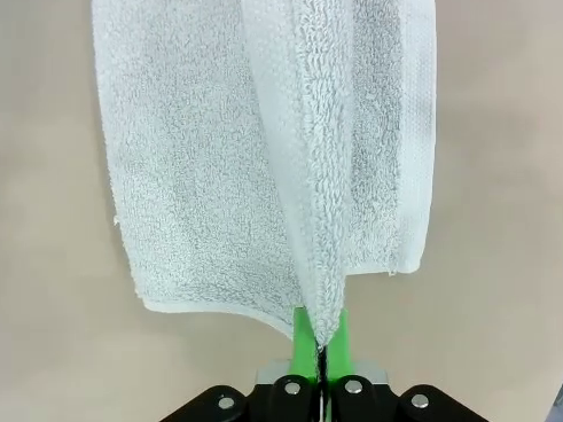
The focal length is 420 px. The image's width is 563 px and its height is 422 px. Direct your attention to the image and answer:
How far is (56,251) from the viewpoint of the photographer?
22.3 cm

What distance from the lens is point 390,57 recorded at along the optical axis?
19.3cm

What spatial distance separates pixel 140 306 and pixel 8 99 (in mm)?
145

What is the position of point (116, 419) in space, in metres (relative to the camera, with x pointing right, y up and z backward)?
(-0.129, -0.156, -0.272)

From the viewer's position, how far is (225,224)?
0.661 ft

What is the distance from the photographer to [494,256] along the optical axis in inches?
9.42

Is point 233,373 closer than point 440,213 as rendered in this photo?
No

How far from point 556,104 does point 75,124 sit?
0.274 meters

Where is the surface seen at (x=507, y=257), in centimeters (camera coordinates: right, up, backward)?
(14.6, -2.9, -24.0)

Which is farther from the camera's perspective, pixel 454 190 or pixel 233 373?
pixel 233 373

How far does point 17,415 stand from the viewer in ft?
0.892

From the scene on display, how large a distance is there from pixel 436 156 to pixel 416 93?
1.45 inches

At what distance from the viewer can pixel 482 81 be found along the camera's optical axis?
20.1 cm

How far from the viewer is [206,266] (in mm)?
210

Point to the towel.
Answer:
(271, 120)

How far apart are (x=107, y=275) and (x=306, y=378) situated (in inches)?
6.49

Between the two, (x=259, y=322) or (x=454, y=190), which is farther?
(x=259, y=322)

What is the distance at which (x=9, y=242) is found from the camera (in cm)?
21.9
